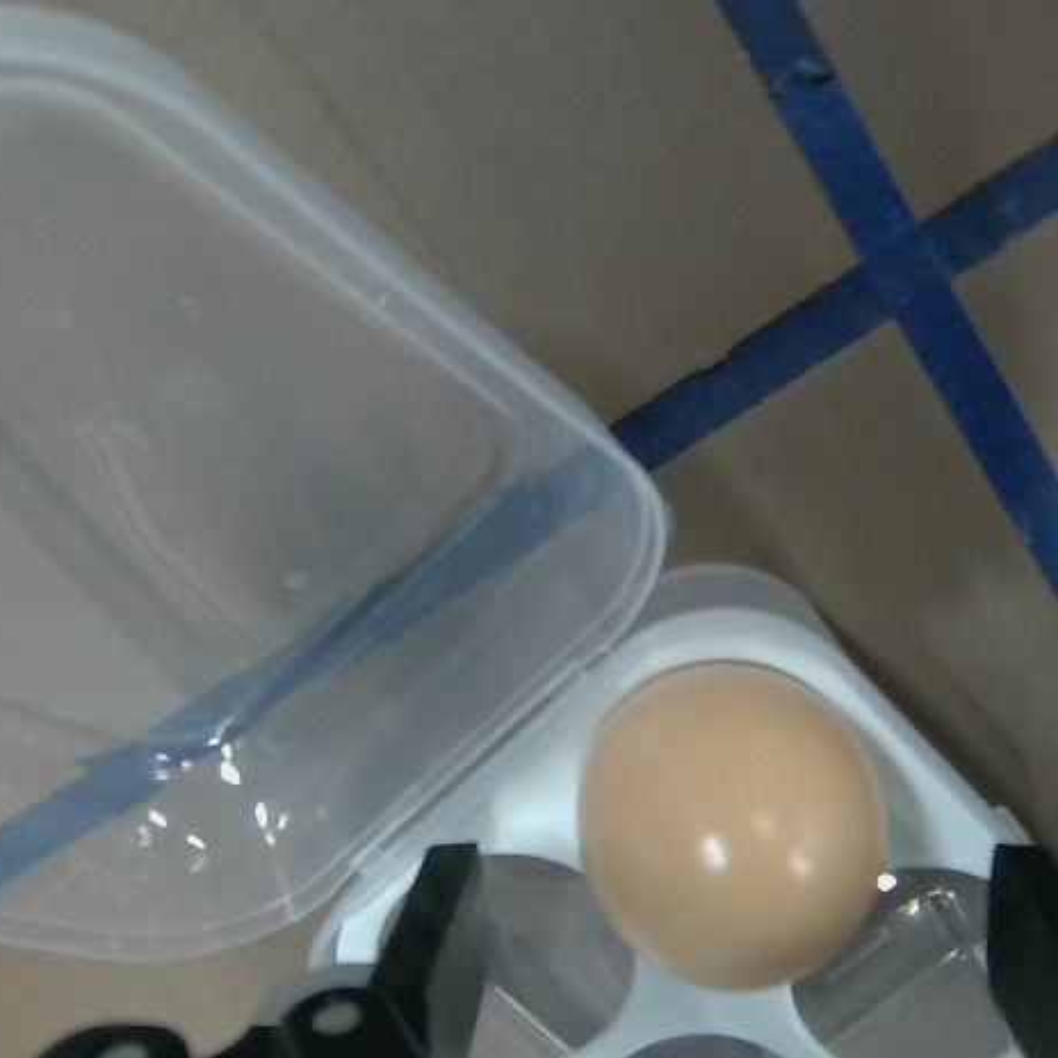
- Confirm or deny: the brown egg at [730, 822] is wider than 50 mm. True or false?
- False.
